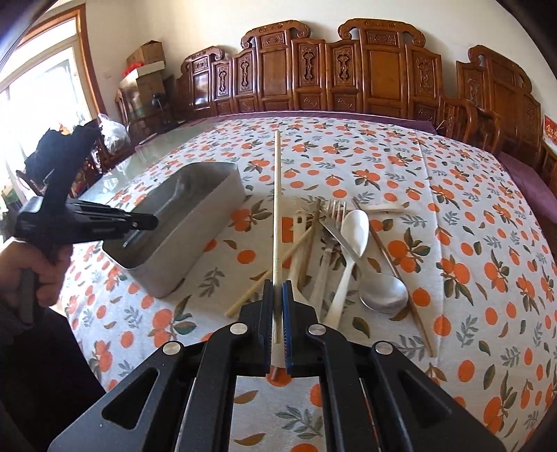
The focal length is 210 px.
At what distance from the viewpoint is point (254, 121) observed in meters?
0.678

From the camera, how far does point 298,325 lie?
83mm

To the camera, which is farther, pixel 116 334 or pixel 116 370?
pixel 116 334

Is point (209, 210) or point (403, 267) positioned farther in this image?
point (209, 210)

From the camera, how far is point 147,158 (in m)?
0.633

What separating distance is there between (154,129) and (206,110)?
0.494 m

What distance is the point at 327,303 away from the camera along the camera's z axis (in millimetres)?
184

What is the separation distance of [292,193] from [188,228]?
0.163 m

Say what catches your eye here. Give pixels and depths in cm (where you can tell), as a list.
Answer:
- tray [209, 205]: 24.6 cm
- pale chopstick [276, 195]
- bare glass strip [153, 145]

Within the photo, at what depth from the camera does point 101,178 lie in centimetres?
64.7

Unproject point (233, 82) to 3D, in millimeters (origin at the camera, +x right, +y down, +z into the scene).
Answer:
(-334, -1154, 1298)

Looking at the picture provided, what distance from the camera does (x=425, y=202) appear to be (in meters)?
0.259

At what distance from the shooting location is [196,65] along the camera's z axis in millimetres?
1324

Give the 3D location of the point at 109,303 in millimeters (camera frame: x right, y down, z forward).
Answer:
(-224, 91, 210)

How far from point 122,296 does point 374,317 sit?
29.2 centimetres

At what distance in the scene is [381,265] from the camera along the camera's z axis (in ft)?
0.663

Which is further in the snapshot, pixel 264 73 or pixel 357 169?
pixel 264 73

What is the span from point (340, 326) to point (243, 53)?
1.727m
